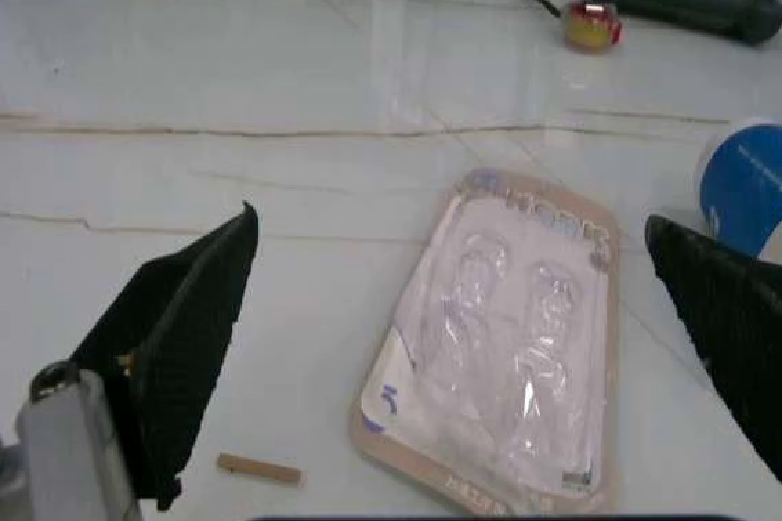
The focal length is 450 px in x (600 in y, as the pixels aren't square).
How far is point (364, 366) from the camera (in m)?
0.223
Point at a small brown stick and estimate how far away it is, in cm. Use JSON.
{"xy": [259, 470], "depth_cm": 18.6}
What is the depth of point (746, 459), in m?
0.198
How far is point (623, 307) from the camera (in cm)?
25.5
